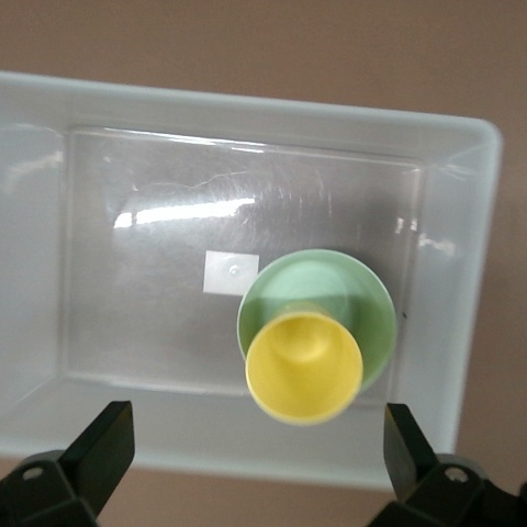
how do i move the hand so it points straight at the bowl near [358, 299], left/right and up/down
Right 7.1 cm; up 1.9 cm
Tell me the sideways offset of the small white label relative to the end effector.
Left 3.8 cm
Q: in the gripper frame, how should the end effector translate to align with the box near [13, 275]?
Left 18.7 cm; up 4.5 cm
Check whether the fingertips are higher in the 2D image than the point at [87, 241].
No
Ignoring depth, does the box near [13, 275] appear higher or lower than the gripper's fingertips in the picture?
Higher
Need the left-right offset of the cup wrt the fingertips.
Right 2.6 cm
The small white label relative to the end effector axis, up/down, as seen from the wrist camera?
Up 4.1 cm
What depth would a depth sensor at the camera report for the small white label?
Roughly 36.4 cm
